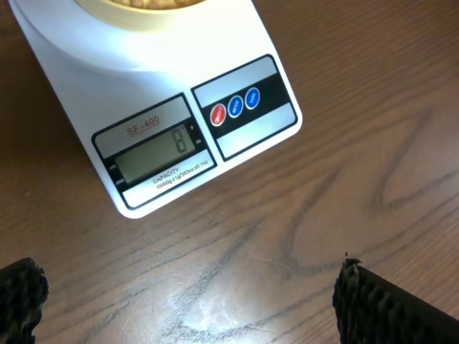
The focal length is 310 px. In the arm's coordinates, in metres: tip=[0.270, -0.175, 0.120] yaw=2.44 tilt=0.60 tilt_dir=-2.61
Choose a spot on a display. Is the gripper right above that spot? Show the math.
Display: pixel (150, 157)
Spot straight below the gripper: (153, 238)
Error right in the picture ≈ -0.005 m
Error up in the picture ≈ 0.054 m
Picture right, in the arm's axes = (cos(yaw), sin(yaw)) = (cos(2.44), sin(2.44)) = (-0.764, 0.645)
Picture up, in the arm's axes = (-sin(yaw), cos(yaw)) = (-0.645, -0.764)
Move = error right × picture right + error up × picture up = -0.005 × (-0.764, 0.645) + 0.054 × (-0.645, -0.764) = (-0.031, -0.044) m
New position = tip + move = (0.270, -0.175) + (-0.031, -0.044) = (0.239, -0.219) m
Length of the move = √((-0.031)² + (-0.044)²) = 0.054 m
Lined up (within 0.02 m)? 0.054 ≥ 0.02, so no
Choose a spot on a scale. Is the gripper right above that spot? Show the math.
Scale: pixel (167, 77)
Spot straight below the gripper: (153, 238)
Error right in the picture ≈ 0.004 m
Error up in the picture ≈ 0.107 m
Picture right, in the arm's axes = (cos(yaw), sin(yaw)) = (cos(2.44), sin(2.44)) = (-0.764, 0.645)
Picture up, in the arm's axes = (-sin(yaw), cos(yaw)) = (-0.645, -0.764)
Move = error right × picture right + error up × picture up = 0.004 × (-0.764, 0.645) + 0.107 × (-0.645, -0.764) = (-0.072, -0.079) m
New position = tip + move = (0.270, -0.175) + (-0.072, -0.079) = (0.198, -0.254) m
Length of the move = √((-0.072)² + (-0.079)²) = 0.107 m
Lined up (within 0.02 m)? 0.107 ≥ 0.02, so no
